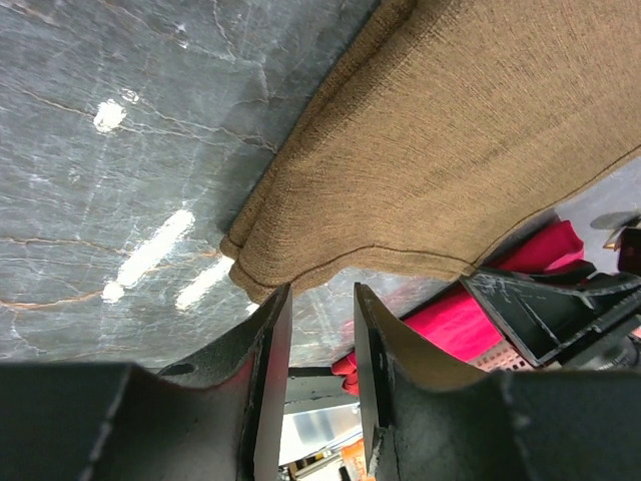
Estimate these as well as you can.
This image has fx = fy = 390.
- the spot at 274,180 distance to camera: 15.5 cm
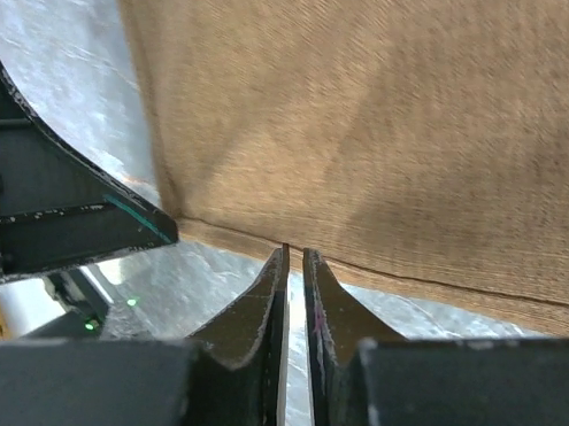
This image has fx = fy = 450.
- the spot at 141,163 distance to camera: 25.8 cm
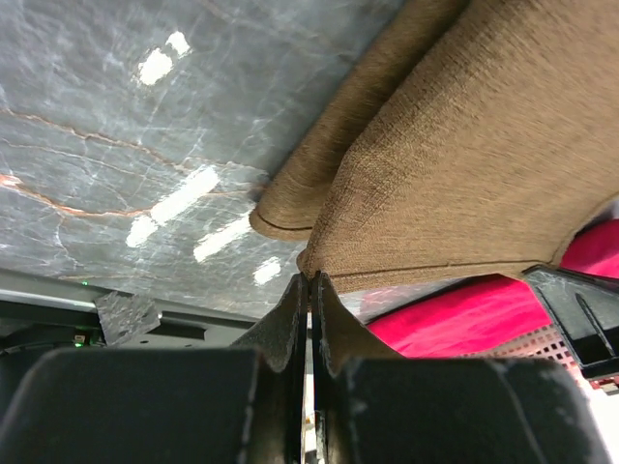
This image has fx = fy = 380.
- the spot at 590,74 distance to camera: 14.5 cm
